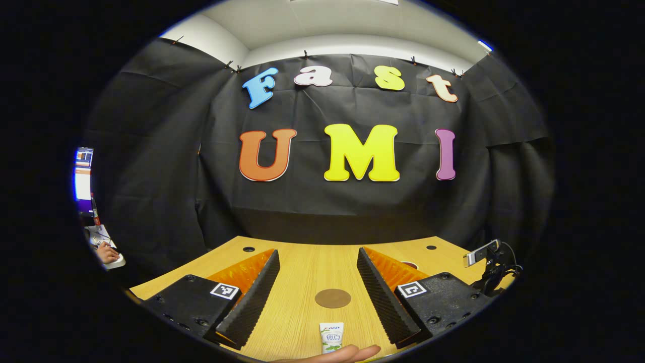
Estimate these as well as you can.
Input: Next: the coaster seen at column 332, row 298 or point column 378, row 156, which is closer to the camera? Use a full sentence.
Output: Of the coaster seen at column 332, row 298 and point column 378, row 156, the one in front from the camera's view is the coaster seen at column 332, row 298.
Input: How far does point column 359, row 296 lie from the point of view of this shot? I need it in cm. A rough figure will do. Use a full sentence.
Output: Along the camera's viewing axis, point column 359, row 296 is 31 cm out.
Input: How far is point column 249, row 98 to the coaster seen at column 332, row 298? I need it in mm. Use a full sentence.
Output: The distance of point column 249, row 98 from the coaster seen at column 332, row 298 is about 1072 mm.
